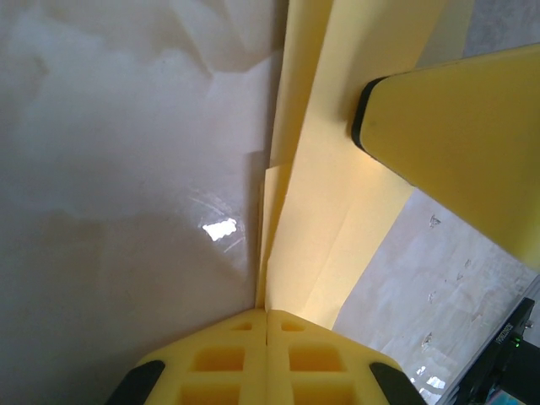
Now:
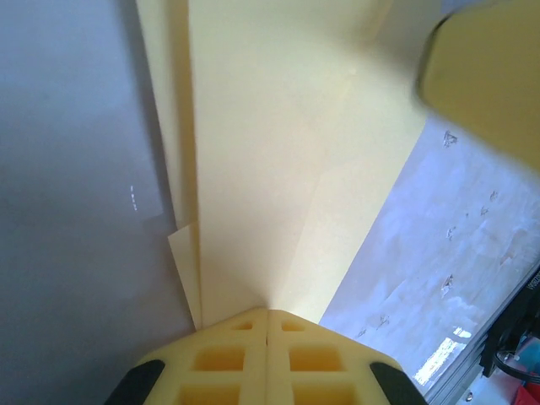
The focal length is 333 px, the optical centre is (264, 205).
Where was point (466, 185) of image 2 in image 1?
[445, 256]
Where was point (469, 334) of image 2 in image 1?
[443, 385]
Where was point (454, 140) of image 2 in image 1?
[438, 222]
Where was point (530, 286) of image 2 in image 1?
[497, 340]
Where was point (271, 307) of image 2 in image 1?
moved
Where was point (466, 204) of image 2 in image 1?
[445, 272]
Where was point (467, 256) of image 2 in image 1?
[444, 316]
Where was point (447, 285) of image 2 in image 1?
[427, 342]
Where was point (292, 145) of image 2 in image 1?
[320, 238]
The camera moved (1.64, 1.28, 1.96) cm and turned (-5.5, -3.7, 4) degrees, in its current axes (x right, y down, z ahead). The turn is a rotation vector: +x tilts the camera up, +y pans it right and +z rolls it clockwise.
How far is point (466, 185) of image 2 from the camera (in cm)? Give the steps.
In image 1: (445, 256)
Lens distortion: small
Corrected for the turn = (445, 256) rotated by (5.5, 3.7, -4) degrees = (474, 211)
Disparity in y = 211 - 185 = 26 px
Pixels from centre = 211 - 205 = 6 px
Depth = (focal length * move down - pixels from centre * move ahead) / disparity = (333 * 1.28 - 6 * 1.96) / 26 = (426.24 - 11.76) / 26 = 414.48 / 26 = 15.9 cm
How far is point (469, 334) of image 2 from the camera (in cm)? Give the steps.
In image 1: (443, 385)
Lens distortion: small
Corrected for the turn = (443, 385) rotated by (5.5, 3.7, -4) degrees = (474, 338)
Disparity in x = 474 - 469 = 5 px, too small to triangulate
Estimated depth: about 25.9 cm
